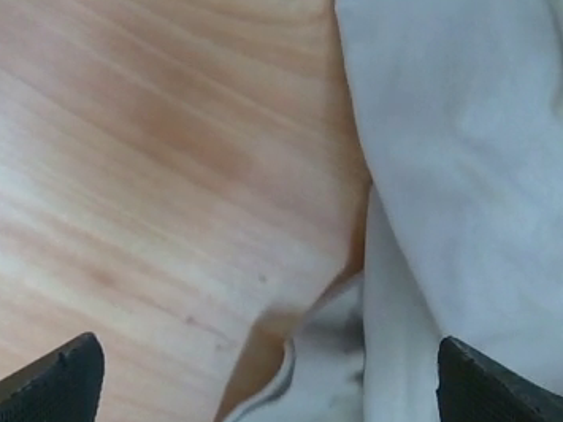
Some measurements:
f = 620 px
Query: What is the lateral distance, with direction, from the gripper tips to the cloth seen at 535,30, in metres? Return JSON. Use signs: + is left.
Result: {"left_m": -0.103}
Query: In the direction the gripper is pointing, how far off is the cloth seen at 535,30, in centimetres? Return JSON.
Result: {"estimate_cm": 14.7}
